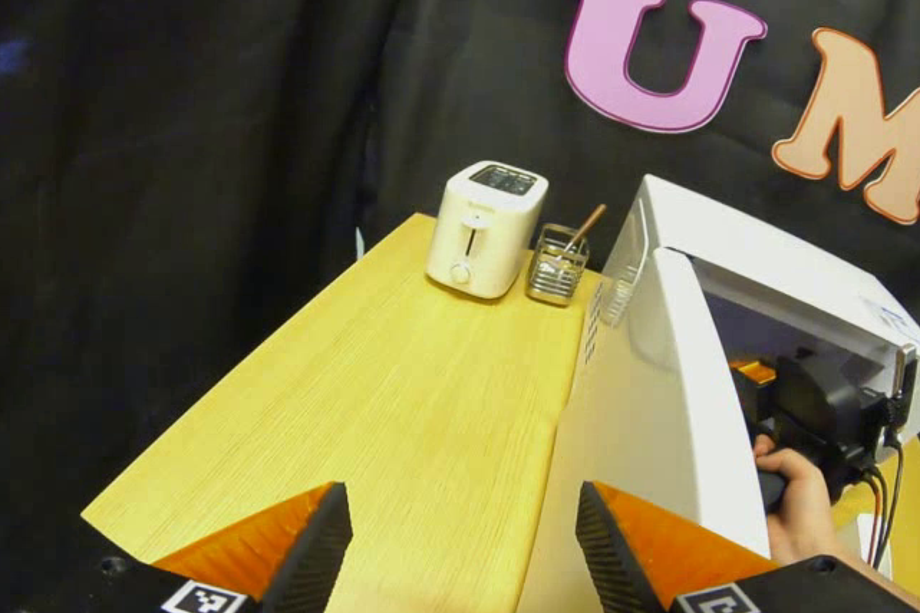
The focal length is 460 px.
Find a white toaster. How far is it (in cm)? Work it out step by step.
Position in the image: (491, 203)
Opposite edges: (438, 212), (528, 242)
Size in the image = sqrt((528 - 438)**2 + (242 - 212)**2) = 95 px
Real size ~ 12.6 cm
Depth = focal length * real size / size in the image = 460 * 12.6 / 95 = 61.0 cm
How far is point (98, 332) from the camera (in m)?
0.403
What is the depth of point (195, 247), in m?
0.513
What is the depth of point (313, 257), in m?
0.800
